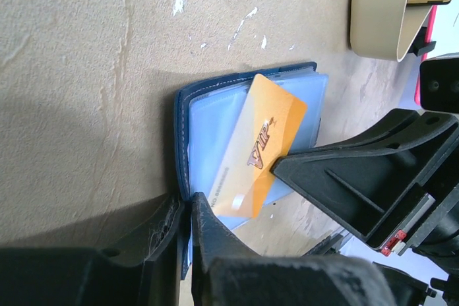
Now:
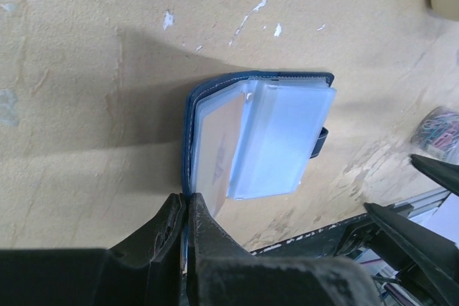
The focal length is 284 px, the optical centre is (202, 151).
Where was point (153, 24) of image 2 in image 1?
[164, 4]
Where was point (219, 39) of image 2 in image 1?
[220, 40]
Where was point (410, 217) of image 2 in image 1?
[340, 248]
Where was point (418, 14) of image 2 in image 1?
[342, 51]
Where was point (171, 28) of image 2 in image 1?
[180, 14]
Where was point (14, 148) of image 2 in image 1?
out of view
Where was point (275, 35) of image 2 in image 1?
[262, 47]
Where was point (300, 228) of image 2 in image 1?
hidden
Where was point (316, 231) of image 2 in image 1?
hidden
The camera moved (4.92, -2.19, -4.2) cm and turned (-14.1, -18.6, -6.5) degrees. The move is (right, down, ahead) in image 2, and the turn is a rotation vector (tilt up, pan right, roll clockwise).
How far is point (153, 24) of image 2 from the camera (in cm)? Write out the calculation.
In image 1: (164, 4)
Lens distortion: small
With the camera's turn undone = (164, 4) rotated by (14.1, 18.6, 6.5) degrees = (284, -103)
Parallax in x = 284 - 153 = 131 px
Pixels from centre = 284 - 202 = 82 px
Depth = (focal length · move right - pixels from centre · move ahead) / parallax = (284 · 4.92 - 82 · (-4.2)) / 131 = (1397.28 - (-344.4)) / 131 = 1741.68 / 131 = 13.3 cm
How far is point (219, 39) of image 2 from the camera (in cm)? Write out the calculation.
In image 1: (220, 40)
Lens distortion: small
With the camera's turn undone = (220, 40) rotated by (14.1, 18.6, 6.5) degrees = (350, -58)
Parallax in x = 350 - 219 = 131 px
Pixels from centre = 350 - 202 = 148 px
Depth = (focal length · move right - pixels from centre · move ahead) / parallax = (284 · 4.92 - 148 · (-4.2)) / 131 = (1397.28 - (-621.6)) / 131 = 2018.88 / 131 = 15.4 cm
